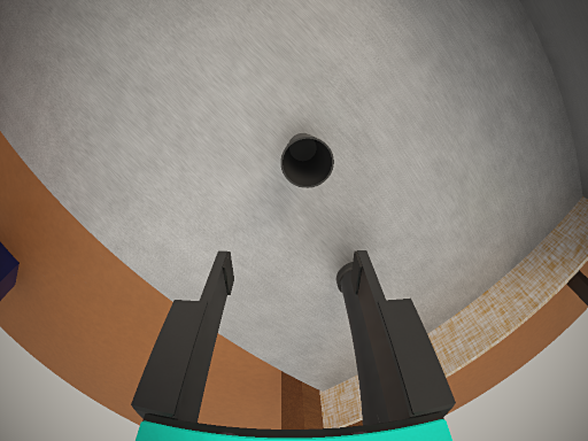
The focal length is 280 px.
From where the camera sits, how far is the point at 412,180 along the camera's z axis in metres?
0.528

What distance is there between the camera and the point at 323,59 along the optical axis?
1.392 feet

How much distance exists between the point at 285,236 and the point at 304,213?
6.4 centimetres

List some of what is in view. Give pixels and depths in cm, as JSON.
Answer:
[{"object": "cup", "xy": [307, 161], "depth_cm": 49.7}]

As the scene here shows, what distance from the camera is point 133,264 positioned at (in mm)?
598

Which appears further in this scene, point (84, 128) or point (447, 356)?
point (447, 356)

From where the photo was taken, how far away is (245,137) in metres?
0.482

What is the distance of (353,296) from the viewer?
0.524m

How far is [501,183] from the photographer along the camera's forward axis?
53.3 cm

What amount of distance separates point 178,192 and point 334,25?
42.4cm

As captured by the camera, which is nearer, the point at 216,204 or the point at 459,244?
the point at 216,204

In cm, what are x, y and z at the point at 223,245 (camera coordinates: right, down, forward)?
(-14.9, 5.2, 58.0)

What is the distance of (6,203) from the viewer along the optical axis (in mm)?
1432

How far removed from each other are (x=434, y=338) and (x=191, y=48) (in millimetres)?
934

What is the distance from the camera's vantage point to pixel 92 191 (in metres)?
0.511

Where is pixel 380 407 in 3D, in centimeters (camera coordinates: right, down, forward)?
(9.8, 21.0, 25.9)

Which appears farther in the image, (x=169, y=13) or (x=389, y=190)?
(x=389, y=190)

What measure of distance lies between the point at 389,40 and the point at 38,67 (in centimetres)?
73.4
